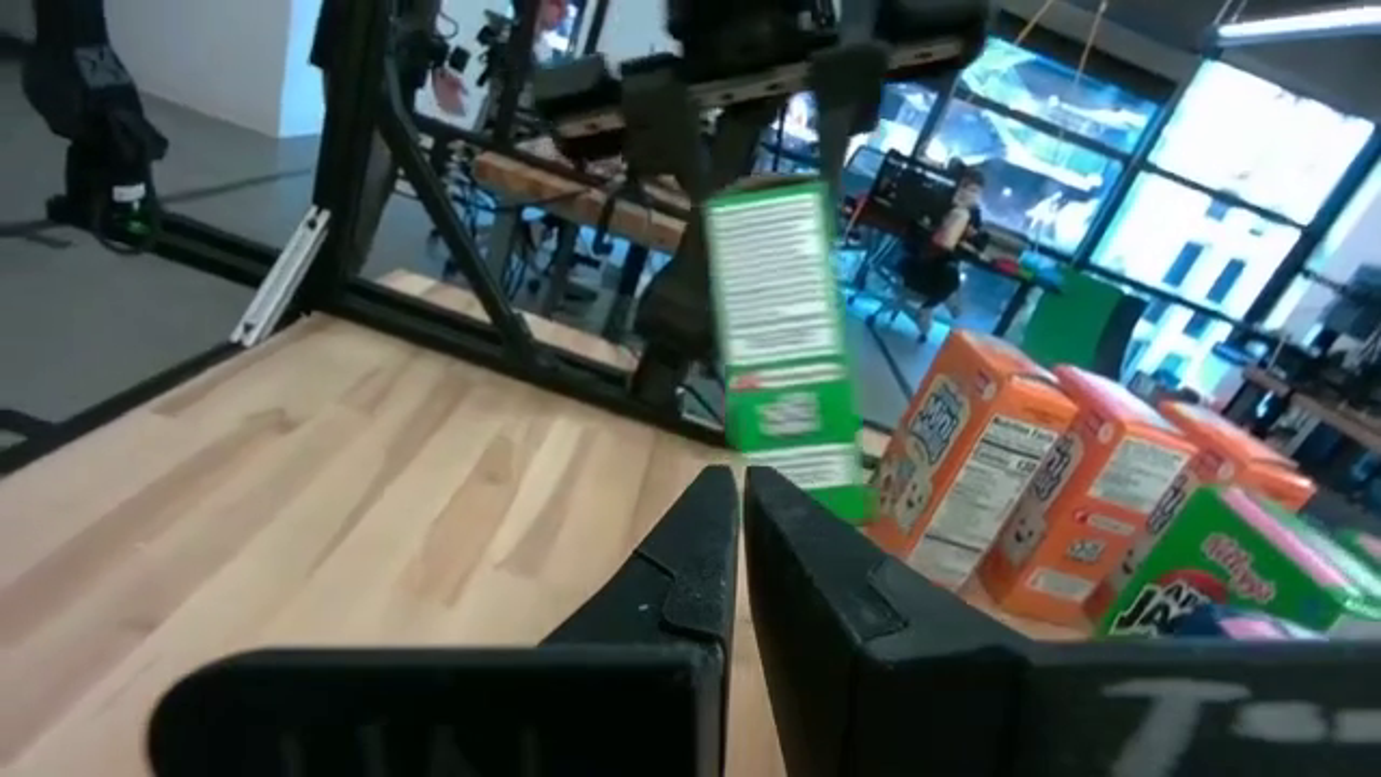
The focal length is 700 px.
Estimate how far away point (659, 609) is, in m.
0.064
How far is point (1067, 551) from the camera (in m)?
0.357
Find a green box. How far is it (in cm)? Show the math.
Pixel: (792, 424)
Opposite edges: (722, 364), (842, 346)
Size in the image = √((842 - 722)² + (364 - 346)²) = 121 px
True size ≈ 4.1 cm
Depth = focal length · true size / size in the image = 700 · 4.1 / 121 = 23.7 cm
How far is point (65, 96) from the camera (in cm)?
64.6
